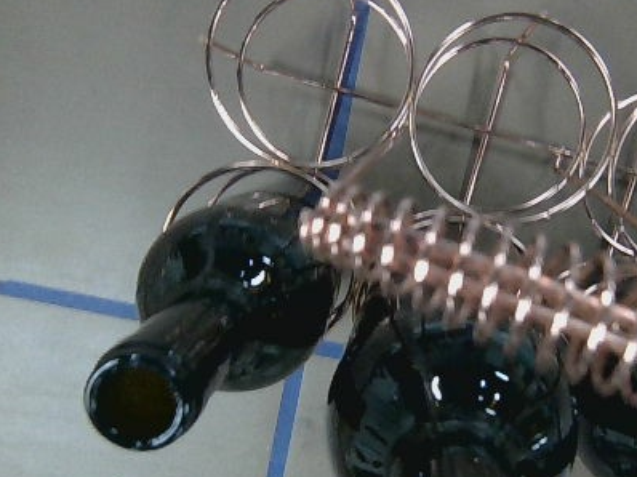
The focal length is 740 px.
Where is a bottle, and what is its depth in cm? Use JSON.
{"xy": [234, 298], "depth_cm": 23.4}
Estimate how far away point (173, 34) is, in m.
0.411
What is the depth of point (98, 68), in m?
0.413
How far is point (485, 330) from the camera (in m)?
0.179
